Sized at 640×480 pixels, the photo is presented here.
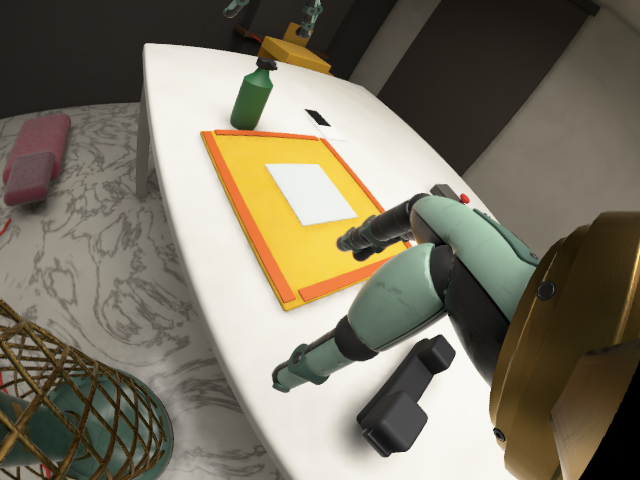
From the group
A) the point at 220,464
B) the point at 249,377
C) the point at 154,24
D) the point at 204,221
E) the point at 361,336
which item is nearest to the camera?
the point at 361,336

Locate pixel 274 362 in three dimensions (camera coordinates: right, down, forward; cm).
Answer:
(-5.0, 13.4, 27.8)

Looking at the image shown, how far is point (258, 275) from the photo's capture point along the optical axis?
34.1 centimetres

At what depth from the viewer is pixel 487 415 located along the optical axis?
0.348 metres

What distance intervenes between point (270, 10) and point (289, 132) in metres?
1.580

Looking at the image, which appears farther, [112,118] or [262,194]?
[112,118]

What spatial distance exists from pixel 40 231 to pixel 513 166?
2838 mm

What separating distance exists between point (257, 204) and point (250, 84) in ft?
0.836

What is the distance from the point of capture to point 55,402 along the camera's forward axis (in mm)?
397

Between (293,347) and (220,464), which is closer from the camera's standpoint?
(293,347)

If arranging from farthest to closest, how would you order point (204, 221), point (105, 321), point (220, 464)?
point (105, 321), point (220, 464), point (204, 221)

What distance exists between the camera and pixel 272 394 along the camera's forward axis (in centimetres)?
25.3

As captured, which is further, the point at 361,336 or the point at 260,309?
the point at 260,309

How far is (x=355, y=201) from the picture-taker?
1.772 feet

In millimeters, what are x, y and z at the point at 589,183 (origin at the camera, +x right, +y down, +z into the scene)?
(1807, -379, 1179)

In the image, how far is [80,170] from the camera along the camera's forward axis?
106.3cm

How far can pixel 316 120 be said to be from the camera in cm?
73.3

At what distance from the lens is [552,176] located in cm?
138.9

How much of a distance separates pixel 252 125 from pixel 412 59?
7.041ft

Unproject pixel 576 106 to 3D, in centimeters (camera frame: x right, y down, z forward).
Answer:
(174.4, -90.7, 112.0)

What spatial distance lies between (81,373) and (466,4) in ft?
10.091

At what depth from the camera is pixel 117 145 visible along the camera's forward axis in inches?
50.86

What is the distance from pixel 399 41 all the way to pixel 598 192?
6.910 feet
